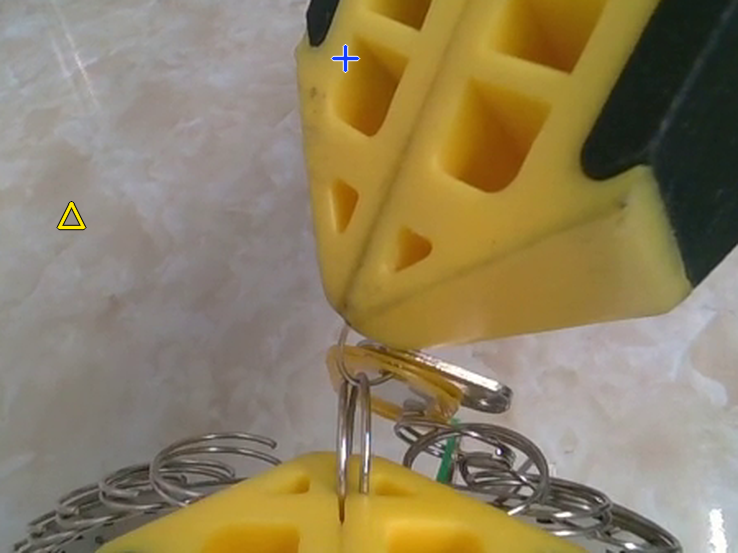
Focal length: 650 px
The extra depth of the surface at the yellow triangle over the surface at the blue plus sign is 281 mm.
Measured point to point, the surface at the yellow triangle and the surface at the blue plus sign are 328 mm apart.
